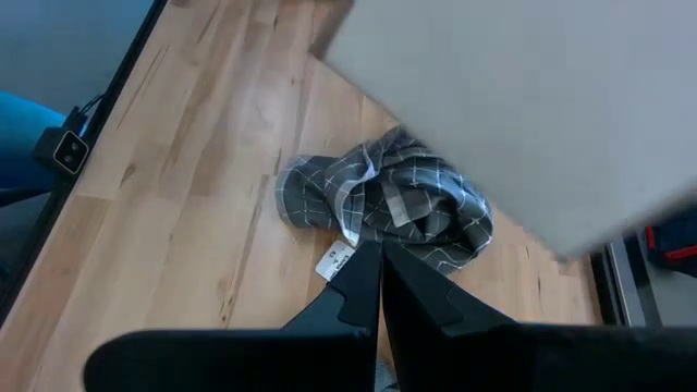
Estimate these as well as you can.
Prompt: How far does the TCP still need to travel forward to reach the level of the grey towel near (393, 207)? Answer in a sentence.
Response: The remaining forward travel before the fingers are even with the grey towel near (393, 207) is 31.5 centimeters.

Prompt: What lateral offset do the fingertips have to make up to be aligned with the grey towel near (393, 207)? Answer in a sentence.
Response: Compared with the fingertips, the grey towel near (393, 207) sits off to the side by 4.6 centimeters to the right.

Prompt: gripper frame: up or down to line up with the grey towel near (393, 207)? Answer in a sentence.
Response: In the gripper's frame, pointing straight at the grey towel near (393, 207) requires the gripper to move down.

